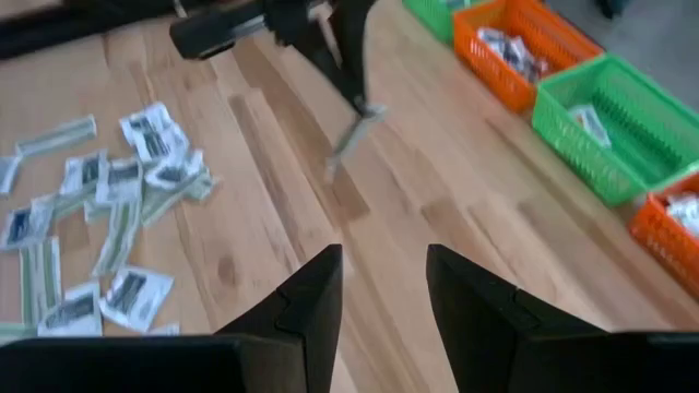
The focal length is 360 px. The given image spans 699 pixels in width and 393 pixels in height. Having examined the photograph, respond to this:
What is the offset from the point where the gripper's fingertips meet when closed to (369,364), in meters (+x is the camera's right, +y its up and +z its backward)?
(0.001, -0.121, -0.185)

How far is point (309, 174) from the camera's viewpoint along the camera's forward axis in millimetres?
391

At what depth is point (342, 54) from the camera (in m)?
0.238

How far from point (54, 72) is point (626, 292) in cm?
72.6

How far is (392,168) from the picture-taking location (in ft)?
1.292

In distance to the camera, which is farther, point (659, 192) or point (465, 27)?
point (465, 27)

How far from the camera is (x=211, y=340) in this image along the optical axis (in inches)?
1.39

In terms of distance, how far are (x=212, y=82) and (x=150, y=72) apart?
0.093m

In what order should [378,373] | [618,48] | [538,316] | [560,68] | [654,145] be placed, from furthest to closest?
1. [618,48]
2. [560,68]
3. [654,145]
4. [378,373]
5. [538,316]

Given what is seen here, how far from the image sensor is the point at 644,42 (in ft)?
5.780

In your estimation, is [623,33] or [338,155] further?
[623,33]

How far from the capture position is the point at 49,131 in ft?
1.400

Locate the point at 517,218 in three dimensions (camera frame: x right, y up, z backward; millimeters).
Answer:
(164, -23, -360)

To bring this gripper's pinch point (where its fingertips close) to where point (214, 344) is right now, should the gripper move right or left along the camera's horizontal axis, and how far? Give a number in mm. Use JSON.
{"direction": "left", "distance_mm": 25}

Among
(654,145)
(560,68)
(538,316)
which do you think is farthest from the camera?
(560,68)

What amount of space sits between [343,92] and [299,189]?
0.515ft

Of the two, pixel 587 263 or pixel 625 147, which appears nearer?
pixel 587 263

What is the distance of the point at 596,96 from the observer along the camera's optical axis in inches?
16.52

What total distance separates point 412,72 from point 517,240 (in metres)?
0.255

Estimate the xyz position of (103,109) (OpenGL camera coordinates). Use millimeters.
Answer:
(-320, 110, -444)

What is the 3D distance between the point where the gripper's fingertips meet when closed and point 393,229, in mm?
249

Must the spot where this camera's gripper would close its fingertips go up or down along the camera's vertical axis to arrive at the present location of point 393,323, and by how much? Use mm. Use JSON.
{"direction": "down", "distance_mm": 93}

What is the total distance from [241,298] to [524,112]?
376 mm

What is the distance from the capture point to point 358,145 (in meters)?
0.410

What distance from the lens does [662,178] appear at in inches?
14.76

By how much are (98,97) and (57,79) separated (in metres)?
0.078

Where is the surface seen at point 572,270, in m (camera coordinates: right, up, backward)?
(0.204, -0.070, -0.332)
